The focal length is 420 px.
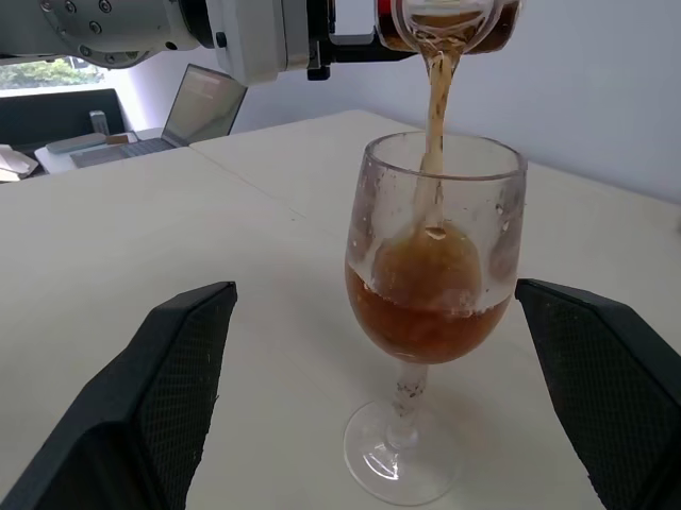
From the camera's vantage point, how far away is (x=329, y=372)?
0.288 meters

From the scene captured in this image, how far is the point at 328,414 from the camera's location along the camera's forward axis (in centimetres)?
26.0

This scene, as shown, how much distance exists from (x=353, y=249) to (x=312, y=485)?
135 mm

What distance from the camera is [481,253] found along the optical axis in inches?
6.07

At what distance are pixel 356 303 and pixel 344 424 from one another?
0.353 feet

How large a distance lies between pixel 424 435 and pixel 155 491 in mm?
213

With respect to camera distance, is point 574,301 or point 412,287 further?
point 412,287

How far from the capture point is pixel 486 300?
0.162m

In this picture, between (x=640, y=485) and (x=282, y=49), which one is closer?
(x=640, y=485)

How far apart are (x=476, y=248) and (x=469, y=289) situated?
1.6cm

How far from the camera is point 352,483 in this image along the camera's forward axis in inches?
8.83

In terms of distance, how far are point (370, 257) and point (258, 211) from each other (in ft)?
1.140

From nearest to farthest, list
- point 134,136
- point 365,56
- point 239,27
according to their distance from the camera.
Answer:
point 239,27 → point 365,56 → point 134,136

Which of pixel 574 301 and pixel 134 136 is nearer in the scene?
pixel 574 301

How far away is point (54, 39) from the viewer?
20.7cm

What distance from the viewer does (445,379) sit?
0.280 metres

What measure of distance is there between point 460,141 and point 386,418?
0.170 meters

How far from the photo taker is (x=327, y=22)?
0.192 m

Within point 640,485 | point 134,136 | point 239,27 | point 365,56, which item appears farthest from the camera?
point 134,136

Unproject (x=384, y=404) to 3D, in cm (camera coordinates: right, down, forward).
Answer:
(3.1, 9.3, 26.5)

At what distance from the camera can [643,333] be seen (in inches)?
2.73

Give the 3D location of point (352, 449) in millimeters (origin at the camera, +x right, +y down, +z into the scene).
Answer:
(10, 111, 240)

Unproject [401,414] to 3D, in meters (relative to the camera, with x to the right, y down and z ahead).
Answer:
(0.040, 0.095, 0.251)
